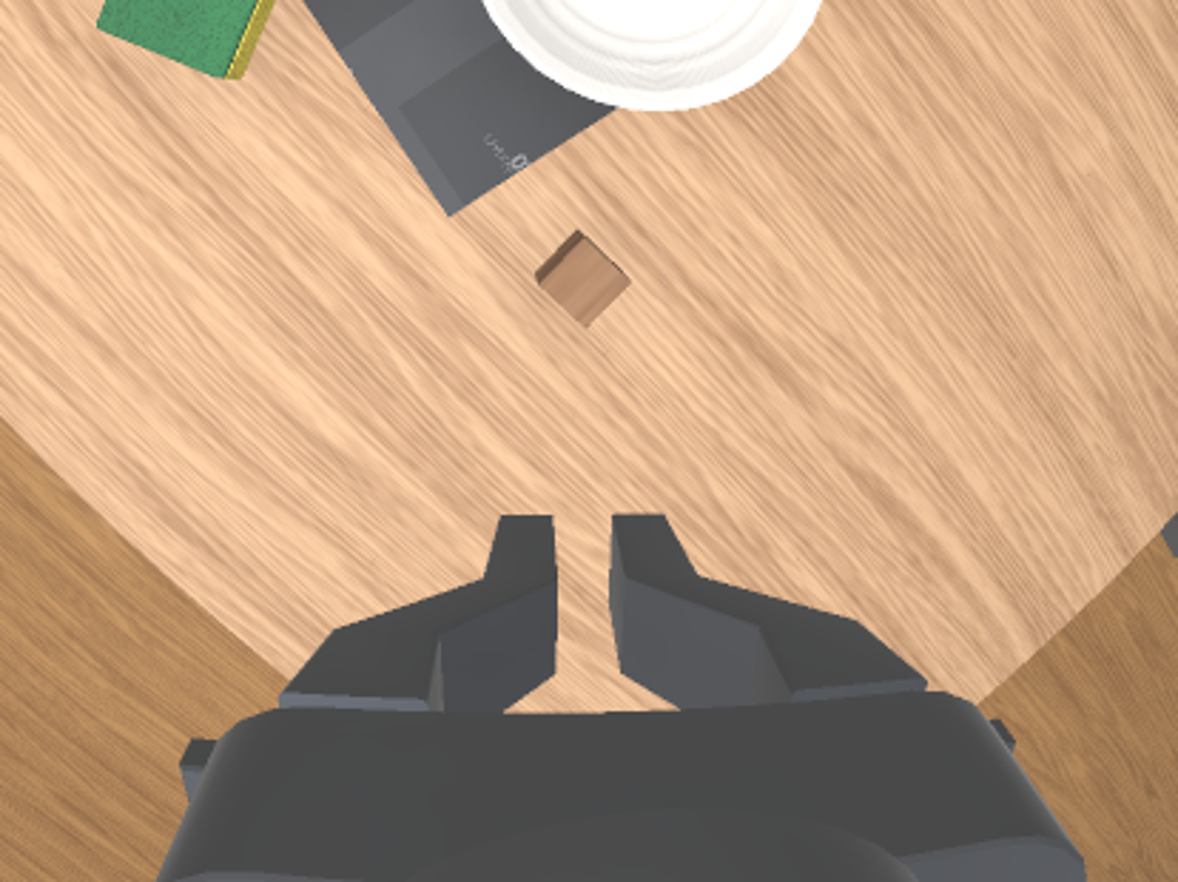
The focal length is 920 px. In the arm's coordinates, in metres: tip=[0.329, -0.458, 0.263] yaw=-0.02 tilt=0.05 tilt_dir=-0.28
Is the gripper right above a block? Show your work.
Block: pixel (581, 280)
Going straight down, the gripper lands at: (515, 261)
Error right in the picture ≈ 0.027 m
Error up in the picture ≈ -0.003 m
Picture right, in the arm's axes = (cos(yaw), sin(yaw)) = (cos(-0.02), sin(-0.02)) = (1.000, -0.020)
Picture up, in the arm's axes = (-sin(yaw), cos(yaw)) = (0.020, 1.000)
Move = error right * picture right + error up * picture up = 0.027 * (1.000, -0.020) + (-0.003) * (0.020, 1.000) = (0.027, -0.004) m
New position = tip + move = (0.329, -0.458) + (0.027, -0.004) = (0.356, -0.462) m
Length of the move = sqrt(0.027^2 + (-0.004)^2) = 0.027 m
Lined up (within 0.02 m)? 0.027 >= 0.02, so no
